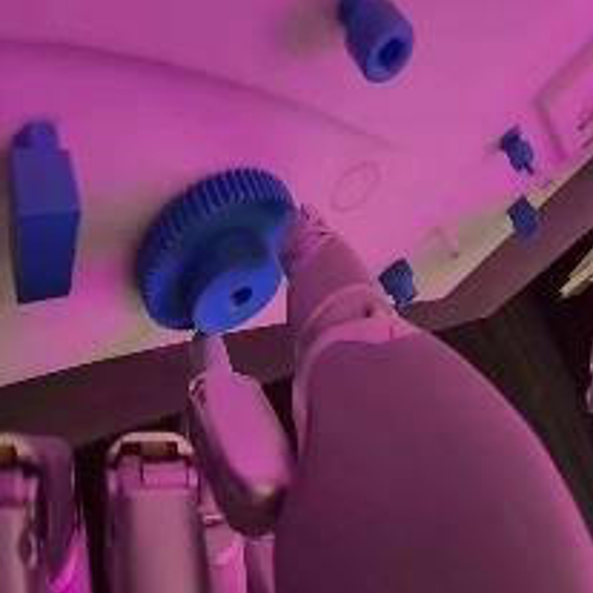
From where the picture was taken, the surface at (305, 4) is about 9.0 centimeters away.
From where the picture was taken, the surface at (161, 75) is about 9.0 centimeters away.
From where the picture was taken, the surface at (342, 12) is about 9.3 centimeters away.
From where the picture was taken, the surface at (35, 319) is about 12.3 centimeters away.
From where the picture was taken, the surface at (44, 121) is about 7.9 centimeters away.
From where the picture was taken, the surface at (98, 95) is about 8.4 centimeters away.
